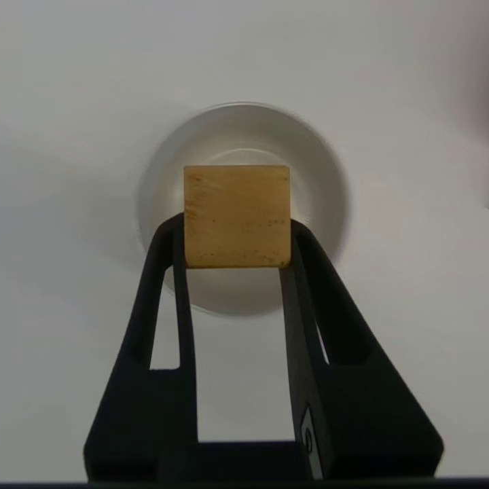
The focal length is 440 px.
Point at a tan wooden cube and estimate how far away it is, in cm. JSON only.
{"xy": [236, 213], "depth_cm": 11.2}
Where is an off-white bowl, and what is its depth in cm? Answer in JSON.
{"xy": [329, 176], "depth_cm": 23.7}
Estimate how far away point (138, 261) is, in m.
0.30
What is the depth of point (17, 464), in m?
0.32
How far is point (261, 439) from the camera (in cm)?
29.1
